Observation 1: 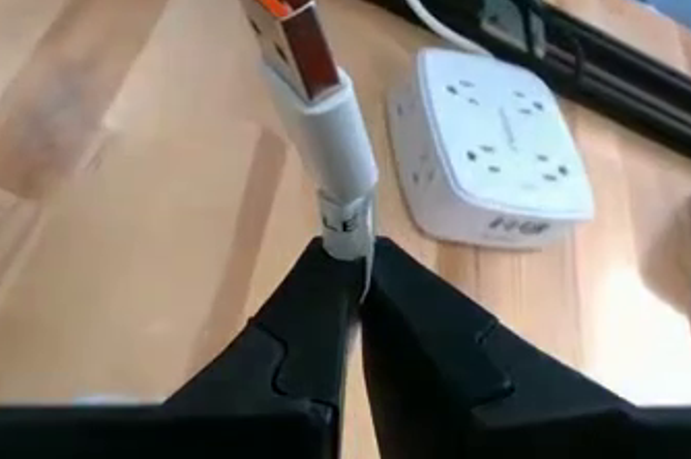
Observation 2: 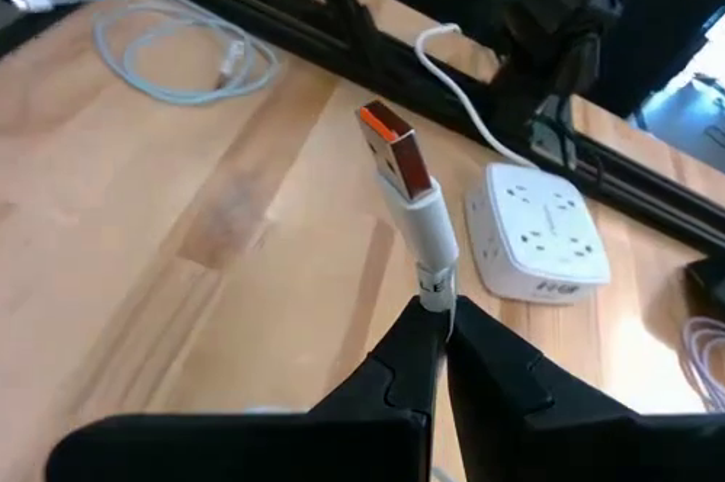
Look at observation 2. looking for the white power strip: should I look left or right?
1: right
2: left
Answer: 1
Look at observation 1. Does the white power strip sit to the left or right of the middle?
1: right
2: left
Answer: 1
